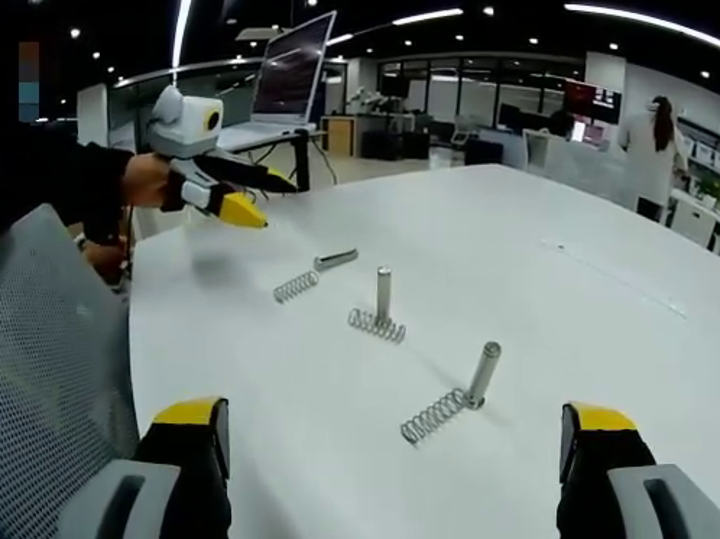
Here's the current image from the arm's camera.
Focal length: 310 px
closest to lens, the surface at x=314, y=497 or the surface at x=490, y=146	the surface at x=314, y=497
viewer distance to the surface at x=537, y=266	37 cm
the surface at x=405, y=354 → the surface at x=537, y=447 length	13 cm
direct distance the surface at x=314, y=497–the surface at x=535, y=507	14 cm
the surface at x=535, y=507 z distance from camera	12 cm
line length the surface at x=537, y=266 to the surface at x=577, y=450	37 cm
